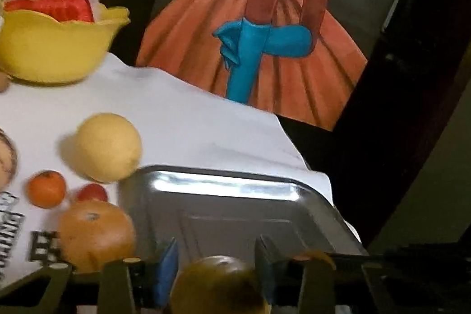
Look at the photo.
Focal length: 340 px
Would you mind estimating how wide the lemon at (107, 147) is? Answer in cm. about 5.2cm
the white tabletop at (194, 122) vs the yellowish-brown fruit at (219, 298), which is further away the white tabletop
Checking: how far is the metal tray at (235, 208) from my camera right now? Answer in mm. about 299mm
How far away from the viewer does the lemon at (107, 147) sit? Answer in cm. about 24.6cm
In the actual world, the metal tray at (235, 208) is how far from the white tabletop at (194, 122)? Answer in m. about 0.176m
